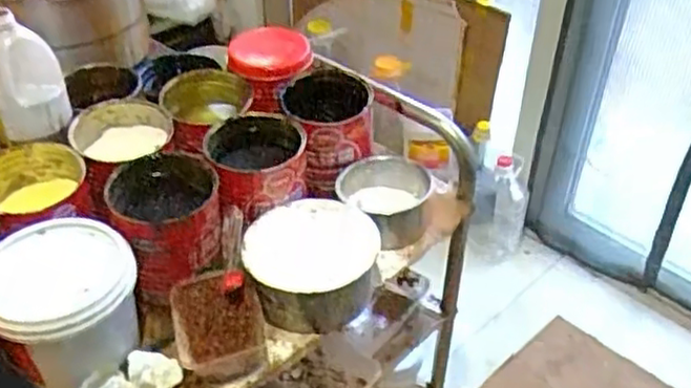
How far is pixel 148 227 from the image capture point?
964mm

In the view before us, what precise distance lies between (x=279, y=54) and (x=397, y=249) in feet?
1.25

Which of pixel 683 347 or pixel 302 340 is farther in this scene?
pixel 683 347

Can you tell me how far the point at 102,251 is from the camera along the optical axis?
3.033 feet

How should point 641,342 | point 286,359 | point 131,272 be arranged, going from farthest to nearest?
point 641,342 > point 286,359 > point 131,272

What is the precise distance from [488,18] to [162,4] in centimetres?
95.2

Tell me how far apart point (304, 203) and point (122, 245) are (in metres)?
0.27

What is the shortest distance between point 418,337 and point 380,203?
1.142 ft

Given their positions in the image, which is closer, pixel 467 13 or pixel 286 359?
pixel 286 359

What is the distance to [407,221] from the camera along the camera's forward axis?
1.13 meters

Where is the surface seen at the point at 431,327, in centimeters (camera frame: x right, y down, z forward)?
(16.5, 25.7, 140.1)

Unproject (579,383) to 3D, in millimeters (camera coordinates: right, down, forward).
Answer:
(569, 462, 1774)

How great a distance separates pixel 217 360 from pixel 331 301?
16.5 cm

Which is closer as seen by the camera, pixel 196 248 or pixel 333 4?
pixel 196 248

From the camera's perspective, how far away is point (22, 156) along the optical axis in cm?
105.4

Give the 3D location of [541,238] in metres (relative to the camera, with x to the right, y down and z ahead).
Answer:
(0.549, 0.125, 2.041)

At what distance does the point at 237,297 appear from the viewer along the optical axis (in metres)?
1.02

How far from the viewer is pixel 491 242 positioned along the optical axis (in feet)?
6.86

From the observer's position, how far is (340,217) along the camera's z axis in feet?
3.46

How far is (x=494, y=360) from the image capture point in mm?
1832

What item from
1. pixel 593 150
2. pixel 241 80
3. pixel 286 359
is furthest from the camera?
pixel 593 150

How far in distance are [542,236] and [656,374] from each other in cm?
46.6

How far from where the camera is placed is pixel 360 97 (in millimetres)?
1173
